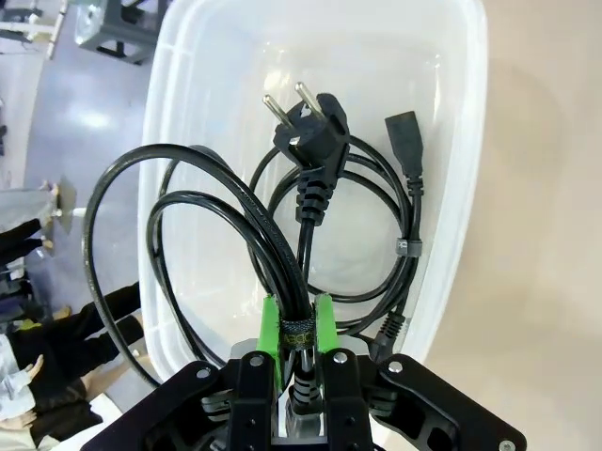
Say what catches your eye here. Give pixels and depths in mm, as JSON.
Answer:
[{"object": "bin", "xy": [451, 188], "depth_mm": 159}]

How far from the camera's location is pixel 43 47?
6.508ft

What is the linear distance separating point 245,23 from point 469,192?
0.666ft

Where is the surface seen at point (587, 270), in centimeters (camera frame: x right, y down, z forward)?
(24.1, 3.1, 21.0)

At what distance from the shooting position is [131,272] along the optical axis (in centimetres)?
181.8

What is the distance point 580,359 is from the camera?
0.220m

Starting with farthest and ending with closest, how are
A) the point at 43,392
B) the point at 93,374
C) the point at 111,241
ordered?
the point at 111,241 > the point at 93,374 > the point at 43,392

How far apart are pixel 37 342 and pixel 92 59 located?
1.748 m

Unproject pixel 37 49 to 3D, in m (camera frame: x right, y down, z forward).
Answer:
(-2.287, -1.602, 2.010)

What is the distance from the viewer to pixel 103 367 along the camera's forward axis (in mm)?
1589

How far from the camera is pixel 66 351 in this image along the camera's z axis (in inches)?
37.09

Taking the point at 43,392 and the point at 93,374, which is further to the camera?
the point at 93,374

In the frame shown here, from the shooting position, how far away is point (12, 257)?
2.066 m

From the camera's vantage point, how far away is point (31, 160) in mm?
2288

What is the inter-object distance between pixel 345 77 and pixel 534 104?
15.7cm

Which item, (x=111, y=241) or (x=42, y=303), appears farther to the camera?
(x=42, y=303)

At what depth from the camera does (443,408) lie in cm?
8.1

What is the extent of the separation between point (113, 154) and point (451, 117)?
1.938 metres
